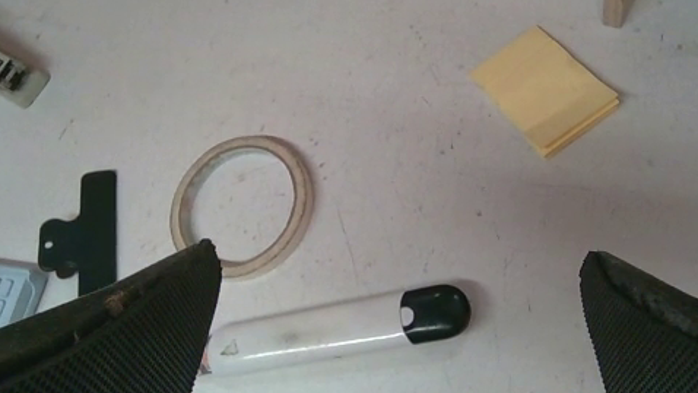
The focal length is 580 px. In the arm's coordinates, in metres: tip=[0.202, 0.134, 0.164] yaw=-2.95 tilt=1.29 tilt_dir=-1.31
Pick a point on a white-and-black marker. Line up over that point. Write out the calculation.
White-and-black marker: pixel (335, 330)
Spot straight below the gripper: (485, 350)
Gap right in the image ≈ -0.077 m
Gap up in the image ≈ 0.010 m
Image right, in the arm's axes = (cos(yaw), sin(yaw)) = (cos(-2.95), sin(-2.95)) = (-0.982, -0.190)
Image up, in the arm's axes = (-sin(yaw), cos(yaw)) = (0.190, -0.982)
Move = gap right · image right + gap up · image up = -0.077 · (-0.982, -0.190) + 0.010 · (0.190, -0.982) = (0.078, 0.005) m
Goal = tip + move = (0.202, 0.134) + (0.078, 0.005) = (0.280, 0.139) m
Distance to move = √(0.078² + 0.005²) = 0.078 m
Lined up to begin with (within 0.02 m)? 0.078 ≥ 0.02, so no
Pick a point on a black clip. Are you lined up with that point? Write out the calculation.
Black clip: pixel (79, 224)
Spot straight below the gripper: (485, 350)
Gap right in the image ≈ -0.260 m
Gap up in the image ≈ 0.085 m
Image right, in the arm's axes = (cos(yaw), sin(yaw)) = (cos(-2.95), sin(-2.95)) = (-0.982, -0.190)
Image up, in the arm's axes = (-sin(yaw), cos(yaw)) = (0.190, -0.982)
Move = gap right · image right + gap up · image up = -0.260 · (-0.982, -0.190) + 0.085 · (0.190, -0.982) = (0.271, -0.034) m
Goal = tip + move = (0.202, 0.134) + (0.271, -0.034) = (0.473, 0.100) m
Distance to move = √(0.271² + (-0.034)²) = 0.273 m
Lined up (within 0.02 m)? 0.273 ≥ 0.02, so no
